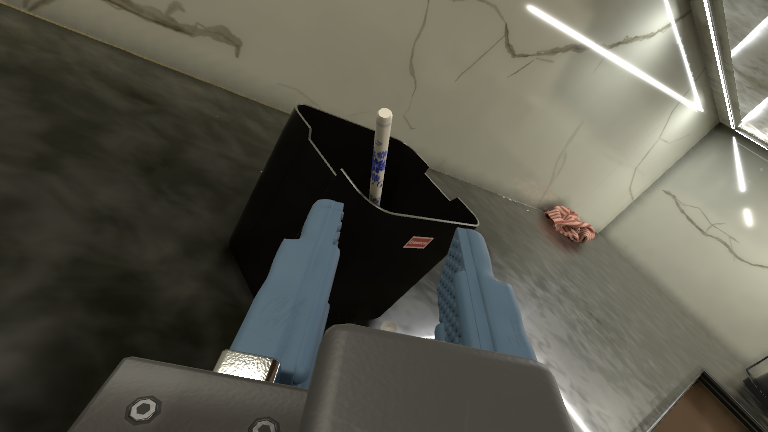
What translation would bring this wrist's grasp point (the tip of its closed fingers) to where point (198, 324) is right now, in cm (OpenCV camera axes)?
(-12.3, 5.9, 11.5)

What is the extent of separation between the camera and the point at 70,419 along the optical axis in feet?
0.633

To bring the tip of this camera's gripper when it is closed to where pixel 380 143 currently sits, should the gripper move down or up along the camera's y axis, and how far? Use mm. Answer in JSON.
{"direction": "up", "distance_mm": 46}

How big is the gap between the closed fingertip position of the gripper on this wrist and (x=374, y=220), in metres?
0.097

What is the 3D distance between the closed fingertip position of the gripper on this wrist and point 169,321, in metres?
0.180

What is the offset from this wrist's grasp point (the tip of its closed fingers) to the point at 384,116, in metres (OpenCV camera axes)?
(-0.003, -0.055, 0.026)

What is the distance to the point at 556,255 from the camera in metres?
1.048

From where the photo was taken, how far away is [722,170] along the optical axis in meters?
1.632

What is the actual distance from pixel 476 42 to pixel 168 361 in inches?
27.82

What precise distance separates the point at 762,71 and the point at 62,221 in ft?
4.648

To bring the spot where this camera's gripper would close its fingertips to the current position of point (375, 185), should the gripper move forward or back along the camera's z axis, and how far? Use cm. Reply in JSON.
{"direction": "forward", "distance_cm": 7.7}

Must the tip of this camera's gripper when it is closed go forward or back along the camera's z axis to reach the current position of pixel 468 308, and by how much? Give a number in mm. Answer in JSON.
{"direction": "back", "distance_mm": 44}

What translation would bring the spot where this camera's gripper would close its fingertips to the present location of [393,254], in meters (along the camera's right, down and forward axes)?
(0.004, 0.016, 0.142)

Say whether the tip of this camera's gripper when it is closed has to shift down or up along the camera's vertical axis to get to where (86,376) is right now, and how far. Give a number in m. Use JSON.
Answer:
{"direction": "down", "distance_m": 0.069}

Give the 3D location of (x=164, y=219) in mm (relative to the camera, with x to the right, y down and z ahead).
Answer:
(-170, 3, 325)

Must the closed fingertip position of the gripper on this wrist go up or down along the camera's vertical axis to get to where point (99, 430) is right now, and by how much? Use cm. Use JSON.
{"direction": "down", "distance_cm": 1.8}

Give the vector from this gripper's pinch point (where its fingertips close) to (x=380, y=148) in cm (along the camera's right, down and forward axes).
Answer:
(-0.5, -4.4, 4.5)

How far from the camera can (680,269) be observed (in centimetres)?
167.6

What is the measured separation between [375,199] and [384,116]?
0.243 feet

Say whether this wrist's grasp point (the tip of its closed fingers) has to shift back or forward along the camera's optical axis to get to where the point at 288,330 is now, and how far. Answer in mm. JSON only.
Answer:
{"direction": "back", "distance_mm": 65}
